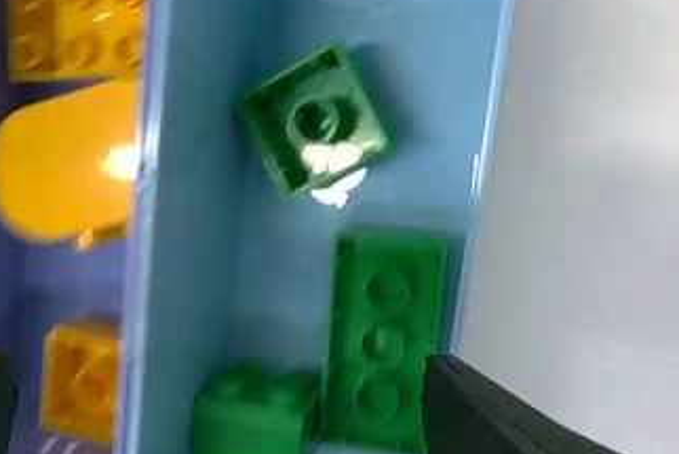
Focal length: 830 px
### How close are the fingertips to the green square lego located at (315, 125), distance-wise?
~4.0 in

